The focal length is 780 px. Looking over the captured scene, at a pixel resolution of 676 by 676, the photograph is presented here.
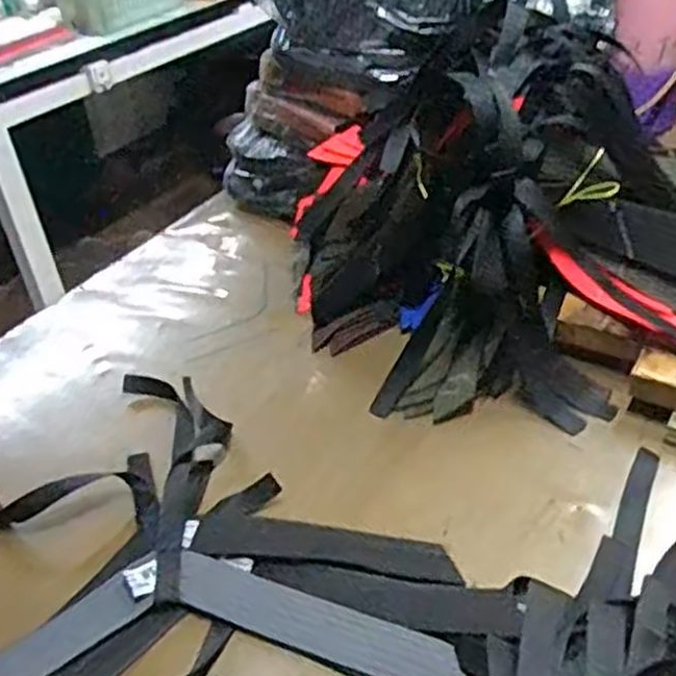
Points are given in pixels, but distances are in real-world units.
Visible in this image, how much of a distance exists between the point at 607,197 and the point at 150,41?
1.323 m

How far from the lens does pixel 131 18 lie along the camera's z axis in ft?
5.246

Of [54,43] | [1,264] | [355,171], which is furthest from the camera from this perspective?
[1,264]

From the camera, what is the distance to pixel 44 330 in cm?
75.6

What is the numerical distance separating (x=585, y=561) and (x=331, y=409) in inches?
9.23

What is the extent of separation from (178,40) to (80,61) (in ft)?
1.089

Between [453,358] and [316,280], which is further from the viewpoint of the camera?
[316,280]

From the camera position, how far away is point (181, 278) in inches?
33.83

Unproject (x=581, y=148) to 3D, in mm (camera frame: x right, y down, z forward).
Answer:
(192, -150, 611)

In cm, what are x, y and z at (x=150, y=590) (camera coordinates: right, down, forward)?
(-11.8, 15.8, 49.1)

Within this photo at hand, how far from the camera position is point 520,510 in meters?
0.530

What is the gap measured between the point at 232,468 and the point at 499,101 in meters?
0.340

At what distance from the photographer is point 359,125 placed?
73.4 centimetres

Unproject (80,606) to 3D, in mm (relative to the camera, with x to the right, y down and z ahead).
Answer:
(-162, 169, 492)

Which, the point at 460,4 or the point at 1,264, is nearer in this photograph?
the point at 460,4

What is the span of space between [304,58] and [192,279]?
26.7 centimetres

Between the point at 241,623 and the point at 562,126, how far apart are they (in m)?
0.431

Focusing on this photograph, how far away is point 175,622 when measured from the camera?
1.583 feet

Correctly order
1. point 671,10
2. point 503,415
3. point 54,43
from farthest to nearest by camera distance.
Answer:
1. point 54,43
2. point 671,10
3. point 503,415

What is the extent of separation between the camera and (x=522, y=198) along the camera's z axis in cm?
57.6

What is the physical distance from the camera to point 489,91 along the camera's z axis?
0.578m

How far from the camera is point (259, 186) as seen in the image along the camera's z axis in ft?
2.924
